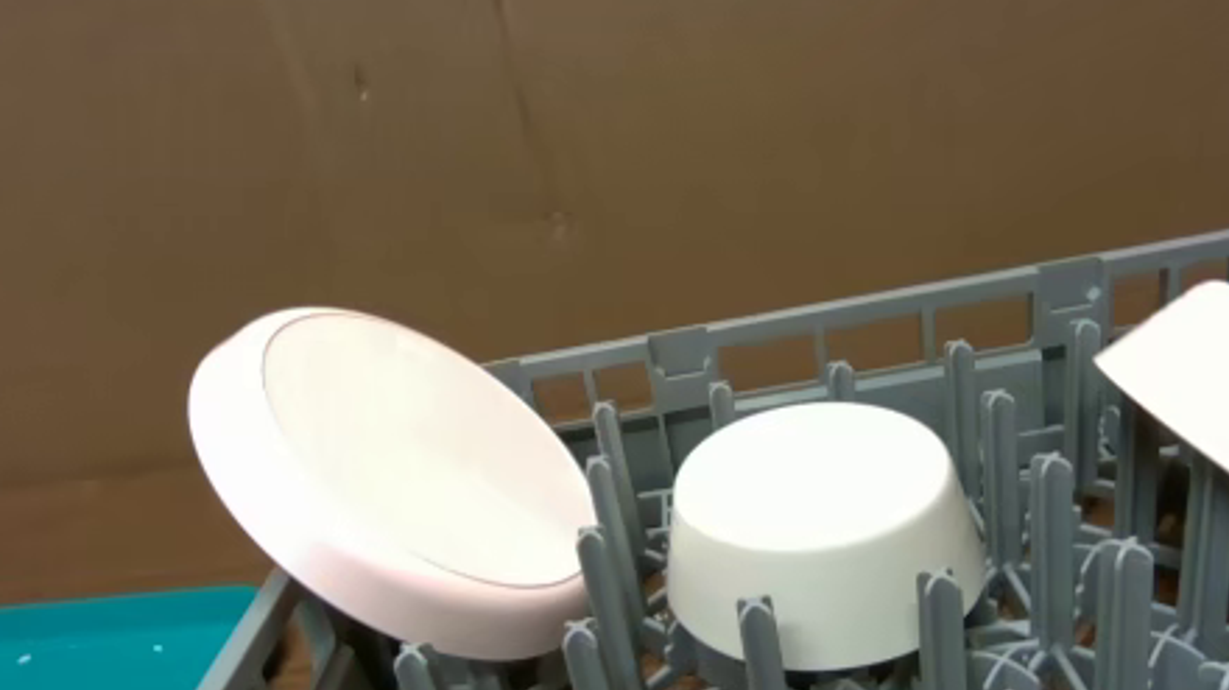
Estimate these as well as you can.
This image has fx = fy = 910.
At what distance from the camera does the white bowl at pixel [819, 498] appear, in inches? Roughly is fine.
12 in
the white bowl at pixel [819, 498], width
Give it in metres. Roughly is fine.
0.11 m
